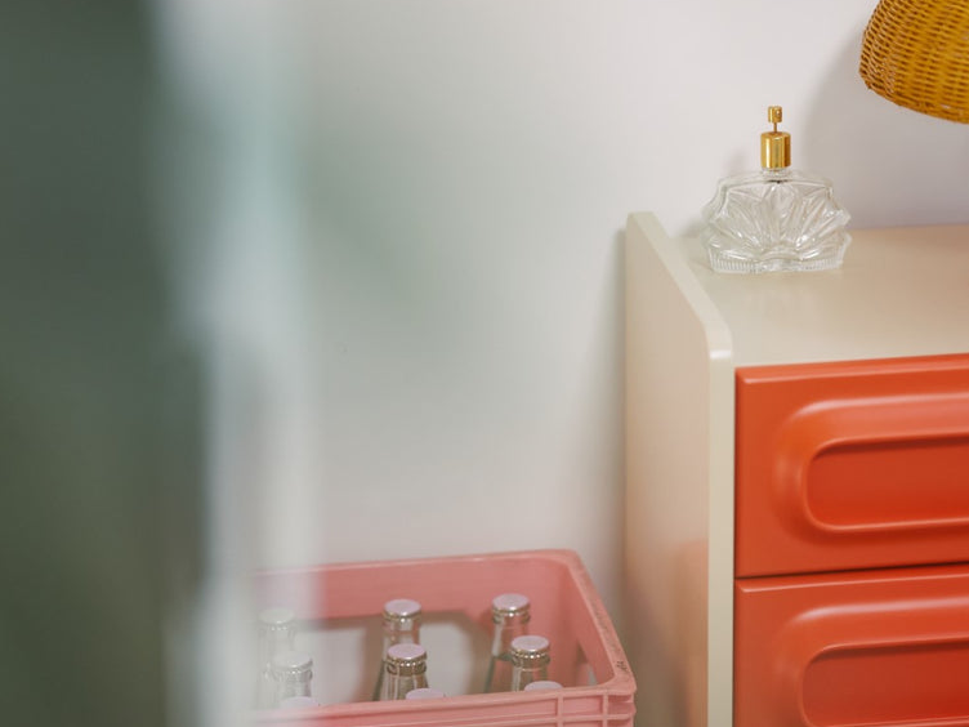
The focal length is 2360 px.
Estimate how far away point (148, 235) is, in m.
0.813
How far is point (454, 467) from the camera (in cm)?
194.3
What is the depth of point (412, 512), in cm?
194.3
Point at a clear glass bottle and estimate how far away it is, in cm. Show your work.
Pixel: (773, 215)
Opposite edges: (702, 241), (834, 196)
Span in the image = √((834 - 702)² + (241 - 196)²) = 139 px
Real span ≈ 10.6 cm
Depth = focal length · real span / span in the image = 2360 · 10.6 / 139 = 180.0 cm
